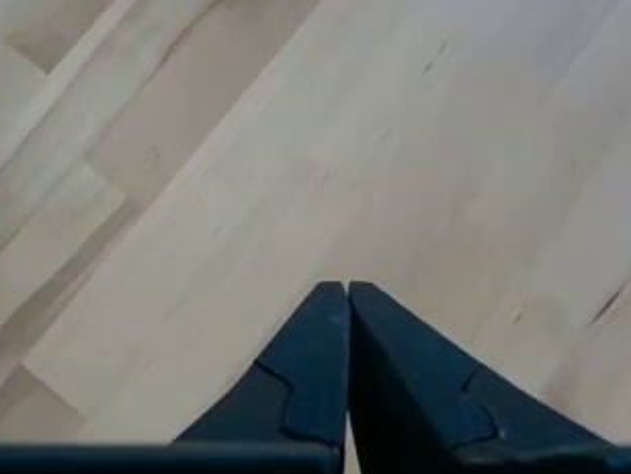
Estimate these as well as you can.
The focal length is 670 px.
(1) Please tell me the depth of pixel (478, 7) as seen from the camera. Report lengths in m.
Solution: 0.400
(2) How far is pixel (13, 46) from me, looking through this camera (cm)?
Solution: 36.8
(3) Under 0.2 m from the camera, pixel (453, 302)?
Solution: Nope.
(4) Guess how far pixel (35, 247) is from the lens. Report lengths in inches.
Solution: 14.2
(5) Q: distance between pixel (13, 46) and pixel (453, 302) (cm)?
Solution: 29.1
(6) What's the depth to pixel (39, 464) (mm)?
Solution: 35
